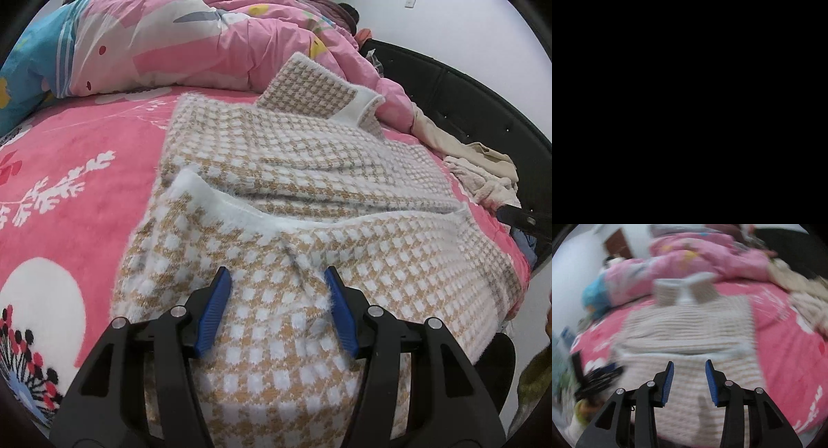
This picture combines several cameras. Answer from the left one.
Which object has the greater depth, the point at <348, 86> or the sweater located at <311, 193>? the point at <348, 86>
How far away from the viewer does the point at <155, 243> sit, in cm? around 9.5 centimetres
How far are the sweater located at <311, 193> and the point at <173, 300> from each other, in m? around 0.113 metres
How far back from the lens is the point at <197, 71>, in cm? around 32.9 centimetres
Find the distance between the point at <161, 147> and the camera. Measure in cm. around 19.0 centimetres
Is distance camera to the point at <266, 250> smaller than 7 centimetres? no
